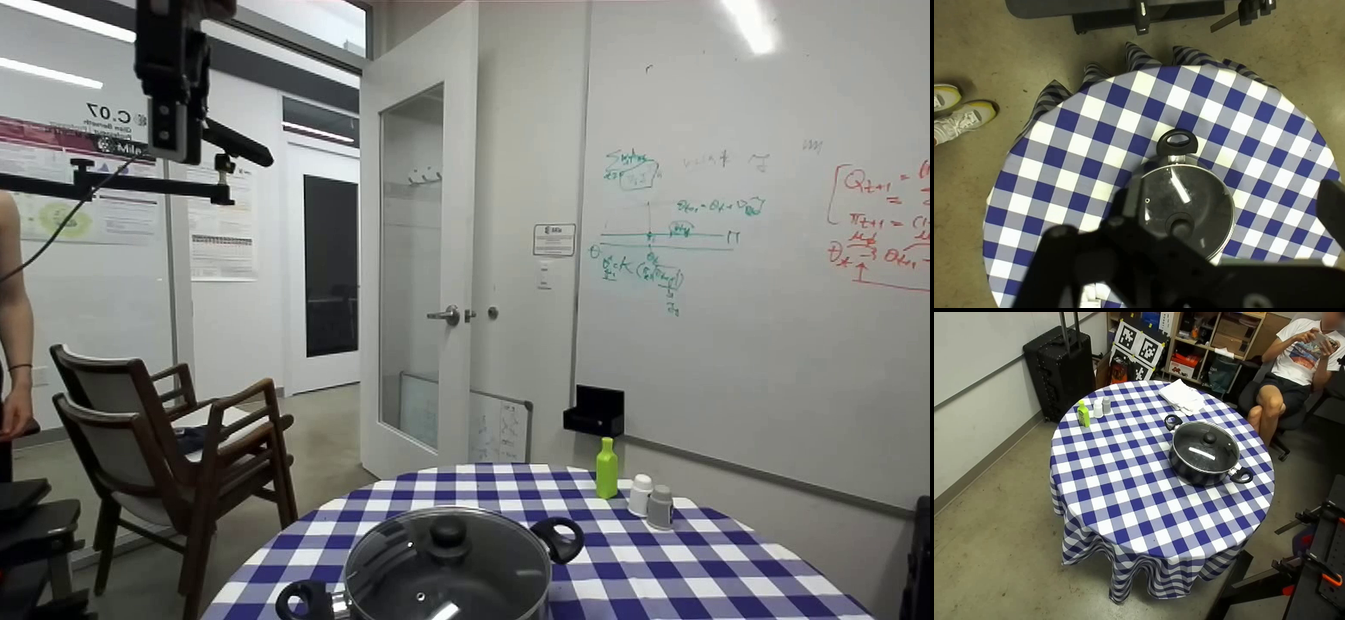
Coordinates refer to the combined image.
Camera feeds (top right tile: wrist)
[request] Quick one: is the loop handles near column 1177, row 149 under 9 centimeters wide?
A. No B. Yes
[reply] B
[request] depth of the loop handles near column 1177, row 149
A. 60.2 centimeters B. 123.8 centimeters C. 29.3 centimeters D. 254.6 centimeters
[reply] A
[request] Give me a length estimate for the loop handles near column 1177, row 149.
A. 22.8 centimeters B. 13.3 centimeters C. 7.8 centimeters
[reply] C
